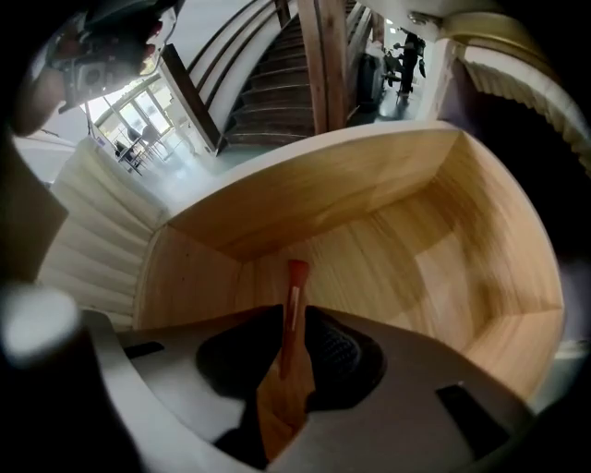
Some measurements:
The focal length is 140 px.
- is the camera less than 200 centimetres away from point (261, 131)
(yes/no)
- Yes.
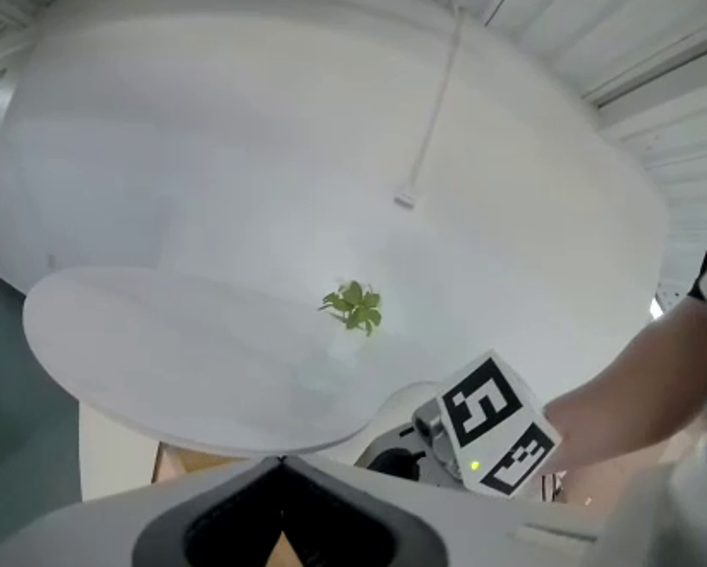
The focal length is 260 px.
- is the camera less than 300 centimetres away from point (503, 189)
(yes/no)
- Yes.
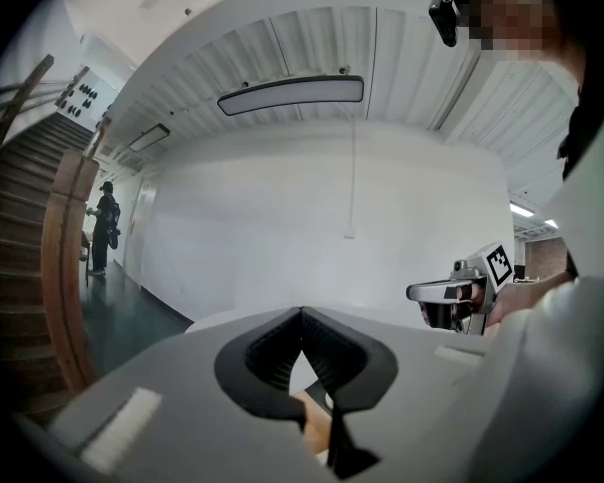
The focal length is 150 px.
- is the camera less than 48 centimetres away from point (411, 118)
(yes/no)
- No.
